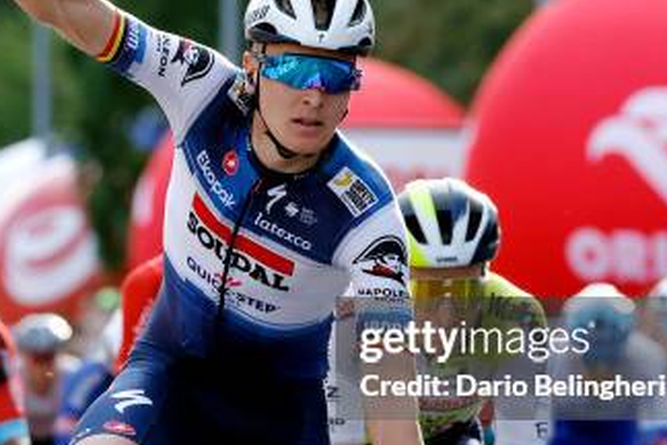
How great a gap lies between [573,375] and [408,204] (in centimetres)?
188

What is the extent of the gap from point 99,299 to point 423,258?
101 ft

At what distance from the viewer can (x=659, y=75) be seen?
37.2 meters

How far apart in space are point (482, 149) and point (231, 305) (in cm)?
2531

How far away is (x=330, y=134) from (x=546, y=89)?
24.9 meters

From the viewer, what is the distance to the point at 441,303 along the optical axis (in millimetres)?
18120

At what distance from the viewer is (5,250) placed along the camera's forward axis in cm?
7493

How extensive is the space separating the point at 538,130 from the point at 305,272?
24258mm

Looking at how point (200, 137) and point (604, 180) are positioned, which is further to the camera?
point (604, 180)

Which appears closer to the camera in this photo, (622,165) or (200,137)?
(200,137)

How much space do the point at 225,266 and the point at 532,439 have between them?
4.69m

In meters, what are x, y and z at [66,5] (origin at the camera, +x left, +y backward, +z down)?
(0.65, -13.79, -0.53)

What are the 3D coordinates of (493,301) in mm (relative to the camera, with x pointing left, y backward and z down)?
(-506, -18029, 251)

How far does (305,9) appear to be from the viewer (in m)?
13.5

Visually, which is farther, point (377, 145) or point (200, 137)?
point (377, 145)

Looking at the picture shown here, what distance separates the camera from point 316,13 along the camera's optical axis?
13.5 meters

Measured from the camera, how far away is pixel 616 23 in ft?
126

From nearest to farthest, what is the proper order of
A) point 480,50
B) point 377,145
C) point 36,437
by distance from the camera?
point 36,437, point 377,145, point 480,50

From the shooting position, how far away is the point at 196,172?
13965mm

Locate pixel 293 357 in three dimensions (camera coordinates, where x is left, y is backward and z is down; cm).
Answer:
(10, -1417, 34)

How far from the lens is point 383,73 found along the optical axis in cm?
5127

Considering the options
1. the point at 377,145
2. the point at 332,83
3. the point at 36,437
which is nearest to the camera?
the point at 332,83

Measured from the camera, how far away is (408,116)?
163 feet
